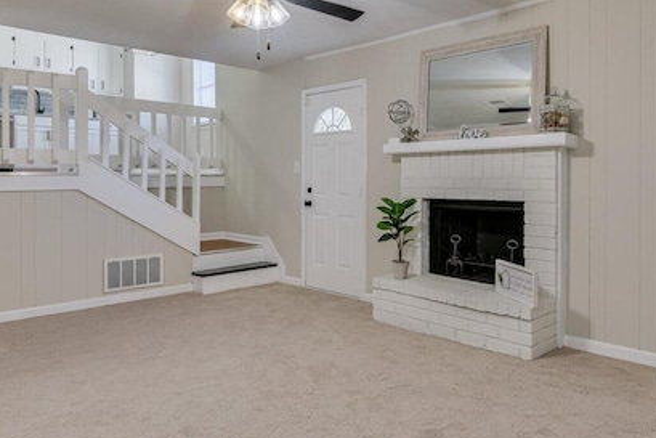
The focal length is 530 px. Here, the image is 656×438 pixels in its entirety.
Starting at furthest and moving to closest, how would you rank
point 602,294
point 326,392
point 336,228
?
point 336,228
point 602,294
point 326,392

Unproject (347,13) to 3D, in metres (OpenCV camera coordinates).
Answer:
(0.11, -1.15, 2.86)

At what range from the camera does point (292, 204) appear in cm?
573

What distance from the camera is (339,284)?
17.2 feet

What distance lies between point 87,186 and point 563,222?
3.94 m

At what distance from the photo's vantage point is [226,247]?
19.6ft

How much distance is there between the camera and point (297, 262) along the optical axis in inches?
225

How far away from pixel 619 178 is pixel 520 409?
164cm

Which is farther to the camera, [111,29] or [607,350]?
[111,29]

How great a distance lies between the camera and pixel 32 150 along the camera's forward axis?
14.7 ft

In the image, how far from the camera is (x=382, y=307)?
419 cm

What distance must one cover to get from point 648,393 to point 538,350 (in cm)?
68

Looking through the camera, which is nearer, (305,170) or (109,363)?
(109,363)

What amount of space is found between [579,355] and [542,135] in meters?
1.44

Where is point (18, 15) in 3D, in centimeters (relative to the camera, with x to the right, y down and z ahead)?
(-234, -155, 403)

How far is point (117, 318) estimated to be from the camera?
449 cm

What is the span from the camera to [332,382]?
3.02m

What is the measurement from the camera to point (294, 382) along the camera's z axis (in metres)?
3.03

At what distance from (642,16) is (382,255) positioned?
273cm

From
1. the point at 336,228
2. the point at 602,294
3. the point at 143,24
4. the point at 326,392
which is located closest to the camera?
the point at 326,392

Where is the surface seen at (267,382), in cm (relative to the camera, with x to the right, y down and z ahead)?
(-33, 90, 303)

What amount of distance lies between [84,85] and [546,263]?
408 centimetres
